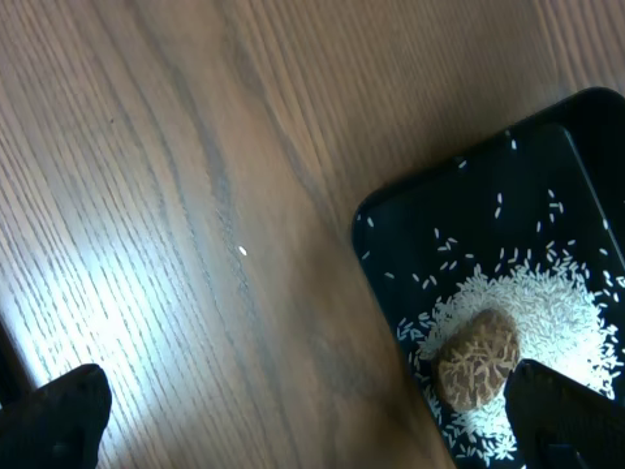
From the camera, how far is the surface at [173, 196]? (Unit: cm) 25.1 cm
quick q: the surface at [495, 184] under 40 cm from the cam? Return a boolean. true
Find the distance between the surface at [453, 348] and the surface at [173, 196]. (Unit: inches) 7.5 in
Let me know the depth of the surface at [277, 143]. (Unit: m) 0.259 m
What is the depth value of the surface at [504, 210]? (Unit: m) 0.278 m
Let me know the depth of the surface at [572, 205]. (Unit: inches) 11.2 in
